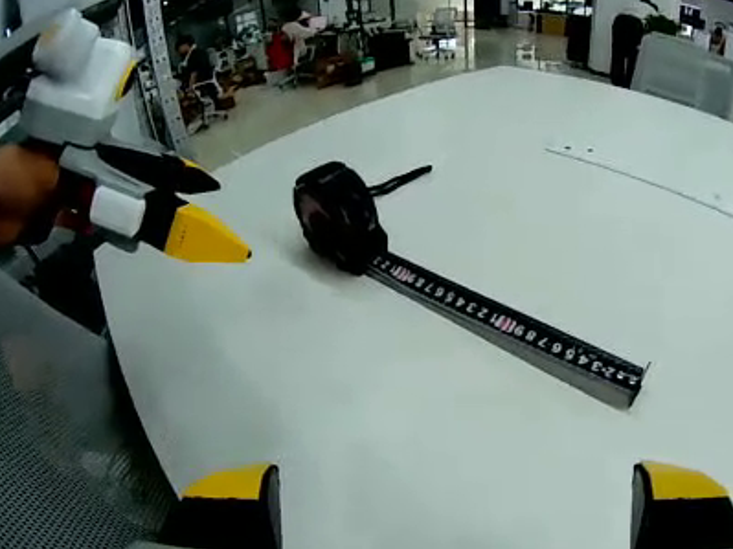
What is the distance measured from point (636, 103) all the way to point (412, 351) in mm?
853

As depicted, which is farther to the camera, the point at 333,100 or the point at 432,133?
the point at 333,100

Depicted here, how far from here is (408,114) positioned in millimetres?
695

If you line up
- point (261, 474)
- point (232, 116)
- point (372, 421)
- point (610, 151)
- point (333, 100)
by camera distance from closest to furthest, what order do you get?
1. point (261, 474)
2. point (372, 421)
3. point (610, 151)
4. point (333, 100)
5. point (232, 116)

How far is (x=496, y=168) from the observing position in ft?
1.528

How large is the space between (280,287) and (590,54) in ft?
18.952

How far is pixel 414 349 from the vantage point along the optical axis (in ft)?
0.874

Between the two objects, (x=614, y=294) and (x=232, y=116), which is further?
(x=232, y=116)

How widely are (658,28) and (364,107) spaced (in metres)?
3.510

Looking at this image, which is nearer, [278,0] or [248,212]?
[248,212]

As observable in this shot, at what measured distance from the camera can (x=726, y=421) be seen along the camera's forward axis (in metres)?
0.156

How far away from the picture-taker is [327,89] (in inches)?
173.59

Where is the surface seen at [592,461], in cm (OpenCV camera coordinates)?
(12.2, 10.8, 17.3)

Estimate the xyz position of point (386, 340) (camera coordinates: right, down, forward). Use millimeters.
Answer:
(14, 47, 277)

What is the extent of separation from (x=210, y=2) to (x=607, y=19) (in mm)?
5953

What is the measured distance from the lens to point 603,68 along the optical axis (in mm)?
4101

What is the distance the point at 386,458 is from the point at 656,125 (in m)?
0.764

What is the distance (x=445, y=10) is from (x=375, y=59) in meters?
1.631

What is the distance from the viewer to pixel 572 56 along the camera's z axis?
4.450 meters

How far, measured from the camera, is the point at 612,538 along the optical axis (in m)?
0.135

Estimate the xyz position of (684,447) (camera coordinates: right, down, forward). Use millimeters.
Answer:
(184, 106, 157)

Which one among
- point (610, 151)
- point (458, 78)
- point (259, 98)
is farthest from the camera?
point (259, 98)

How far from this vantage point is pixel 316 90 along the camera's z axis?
4.400 m
